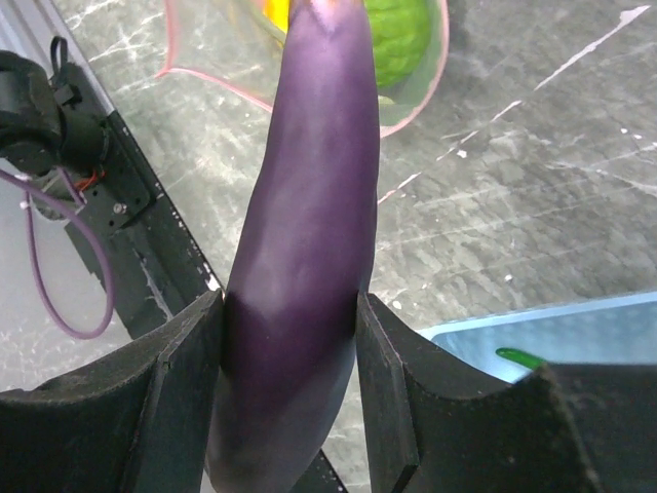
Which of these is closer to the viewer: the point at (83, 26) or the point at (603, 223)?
point at (603, 223)
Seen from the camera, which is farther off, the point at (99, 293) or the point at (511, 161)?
point at (99, 293)
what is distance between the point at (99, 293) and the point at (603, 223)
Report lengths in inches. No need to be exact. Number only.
19
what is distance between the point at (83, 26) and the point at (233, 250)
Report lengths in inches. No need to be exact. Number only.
13
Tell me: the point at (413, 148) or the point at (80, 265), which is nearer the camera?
point at (413, 148)
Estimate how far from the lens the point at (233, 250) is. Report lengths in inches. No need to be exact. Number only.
17
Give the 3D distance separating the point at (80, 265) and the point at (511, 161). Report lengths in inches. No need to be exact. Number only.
18
